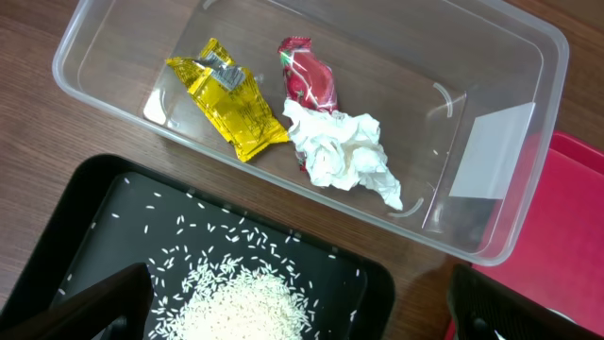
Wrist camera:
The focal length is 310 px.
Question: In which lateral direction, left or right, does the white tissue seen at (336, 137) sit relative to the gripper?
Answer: I'm going with right.

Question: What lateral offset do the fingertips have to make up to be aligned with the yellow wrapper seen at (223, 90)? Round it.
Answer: My estimate is 6 cm to the left.

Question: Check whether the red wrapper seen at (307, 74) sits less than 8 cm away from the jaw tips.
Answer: no

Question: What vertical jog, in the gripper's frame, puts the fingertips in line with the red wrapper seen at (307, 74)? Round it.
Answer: Move 3 cm up.

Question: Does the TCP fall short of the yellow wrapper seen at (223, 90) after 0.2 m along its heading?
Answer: no

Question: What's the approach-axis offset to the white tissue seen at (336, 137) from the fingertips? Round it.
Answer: Roughly 16 cm.

